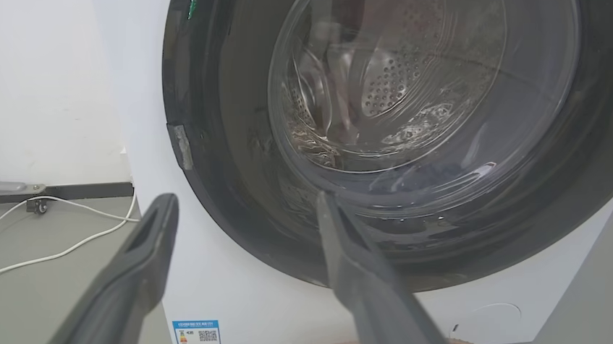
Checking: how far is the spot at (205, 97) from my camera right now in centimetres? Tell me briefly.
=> It's roughly 31.9 cm from the lens.
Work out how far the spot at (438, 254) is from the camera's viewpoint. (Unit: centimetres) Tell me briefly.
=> It's 45.1 cm away.
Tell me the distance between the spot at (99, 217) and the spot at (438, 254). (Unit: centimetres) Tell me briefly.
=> Close to 93.3 cm.
